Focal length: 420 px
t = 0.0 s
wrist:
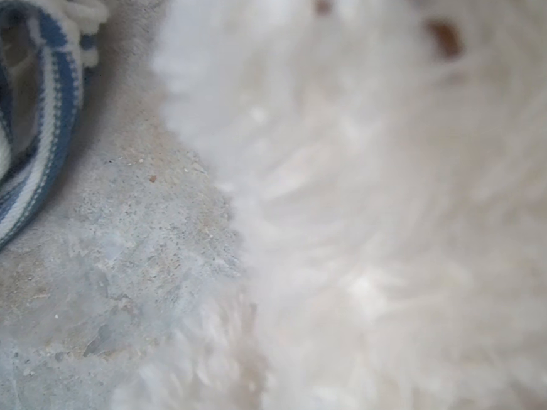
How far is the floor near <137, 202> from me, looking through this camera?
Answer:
237 millimeters.
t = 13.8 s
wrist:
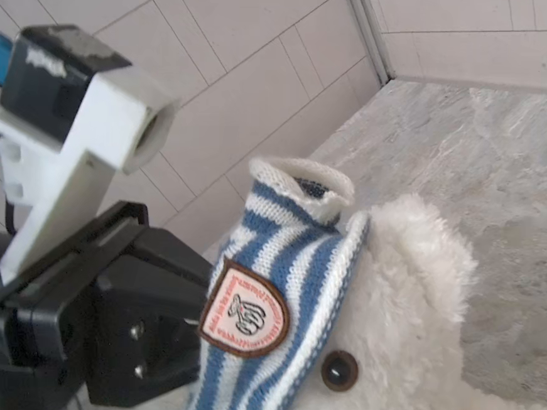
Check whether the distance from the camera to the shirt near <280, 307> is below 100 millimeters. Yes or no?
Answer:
No.
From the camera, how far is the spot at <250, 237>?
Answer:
197 millimeters.
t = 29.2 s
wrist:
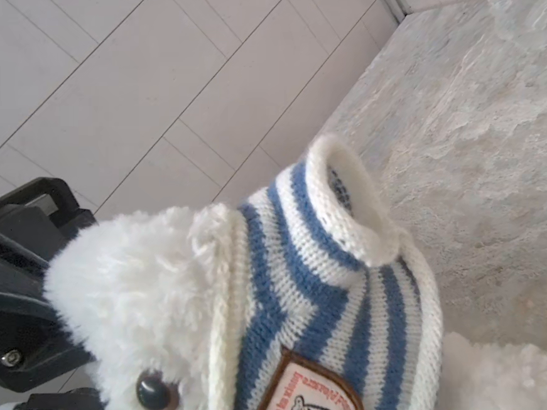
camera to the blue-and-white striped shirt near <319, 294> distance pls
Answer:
119 millimeters.
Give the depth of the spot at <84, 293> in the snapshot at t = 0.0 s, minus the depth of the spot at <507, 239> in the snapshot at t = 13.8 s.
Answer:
-172 millimeters.
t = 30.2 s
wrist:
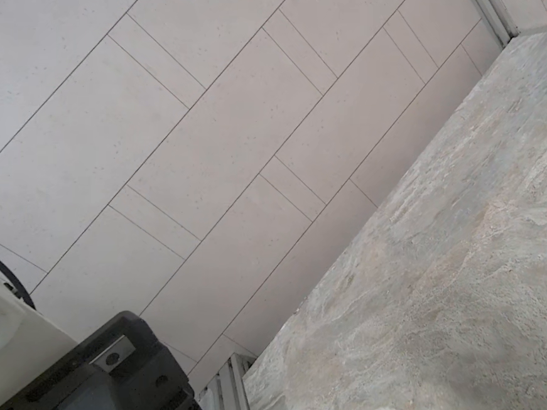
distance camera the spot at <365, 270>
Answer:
596 millimeters.
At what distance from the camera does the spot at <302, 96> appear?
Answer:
706 millimeters.
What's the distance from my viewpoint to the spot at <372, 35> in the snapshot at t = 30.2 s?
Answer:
702 millimeters.
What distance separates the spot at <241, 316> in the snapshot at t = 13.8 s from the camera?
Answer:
182 millimeters.
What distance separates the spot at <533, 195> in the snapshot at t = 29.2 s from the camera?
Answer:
342 millimeters.
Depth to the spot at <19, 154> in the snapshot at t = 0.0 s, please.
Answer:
269 millimeters.
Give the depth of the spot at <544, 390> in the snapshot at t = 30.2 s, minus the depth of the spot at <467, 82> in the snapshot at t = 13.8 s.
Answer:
-392 millimeters.
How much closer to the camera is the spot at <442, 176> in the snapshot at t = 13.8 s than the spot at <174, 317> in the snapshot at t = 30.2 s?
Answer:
198 millimeters.
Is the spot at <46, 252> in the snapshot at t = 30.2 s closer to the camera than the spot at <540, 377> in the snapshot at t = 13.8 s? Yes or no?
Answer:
No.
